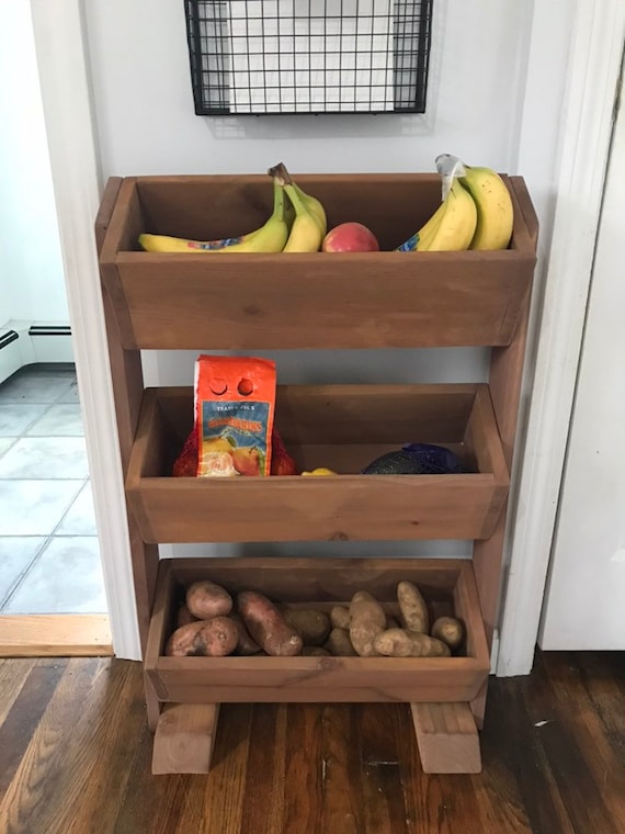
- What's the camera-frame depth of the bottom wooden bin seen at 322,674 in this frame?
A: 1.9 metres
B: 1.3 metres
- A
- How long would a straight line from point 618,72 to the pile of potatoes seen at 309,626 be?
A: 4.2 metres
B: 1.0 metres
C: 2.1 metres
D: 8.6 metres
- B
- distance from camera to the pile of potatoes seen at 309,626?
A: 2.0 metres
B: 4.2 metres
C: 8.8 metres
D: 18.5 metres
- A
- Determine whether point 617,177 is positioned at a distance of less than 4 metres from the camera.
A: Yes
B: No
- A
